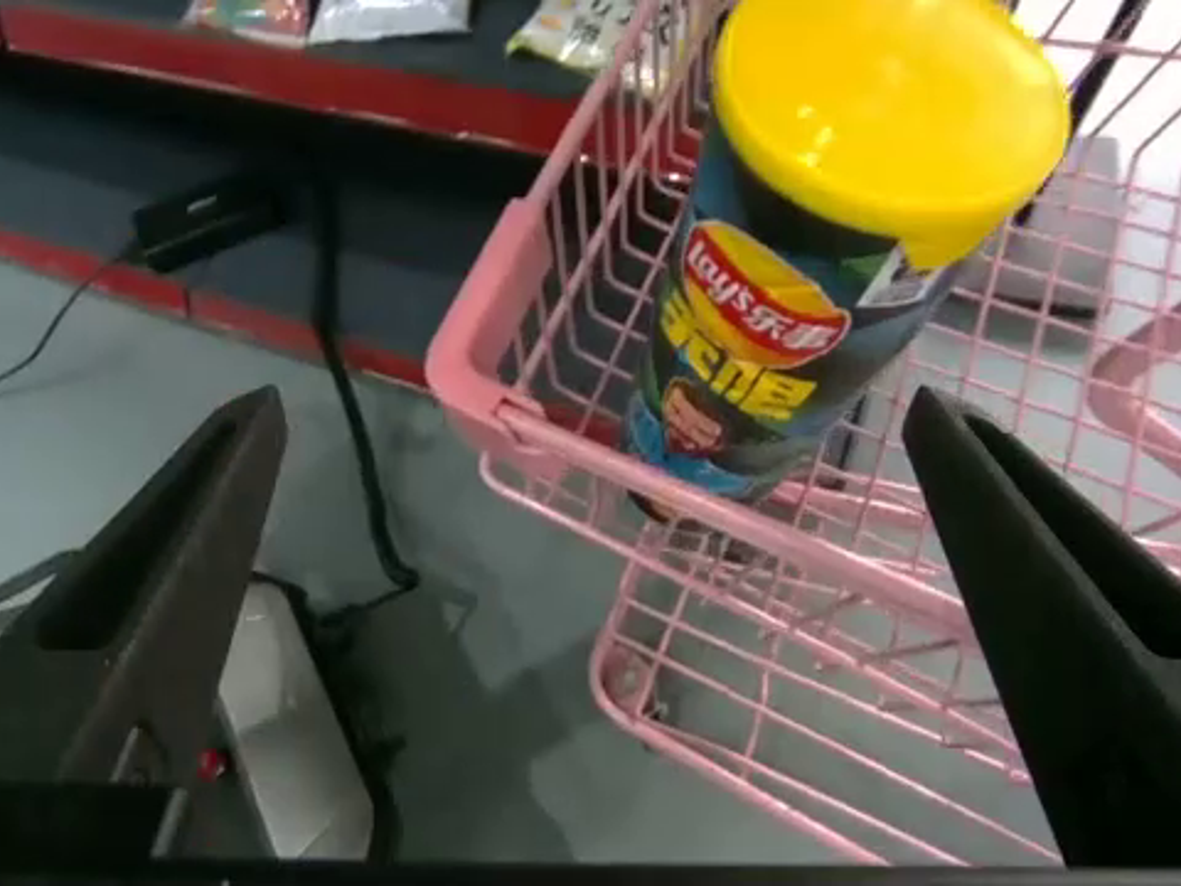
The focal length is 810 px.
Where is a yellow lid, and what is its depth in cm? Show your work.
Position in the image: (889, 99)
Edges: (724, 134), (1066, 134)
Size in the image = 1066 - 724 = 342 px
True size: about 6.5 cm
Depth = focal length * true size / size in the image = 810 * 6.5 / 342 = 15.4 cm
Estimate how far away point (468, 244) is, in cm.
100.8
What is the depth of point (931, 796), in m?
0.79
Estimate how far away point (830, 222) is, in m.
0.15
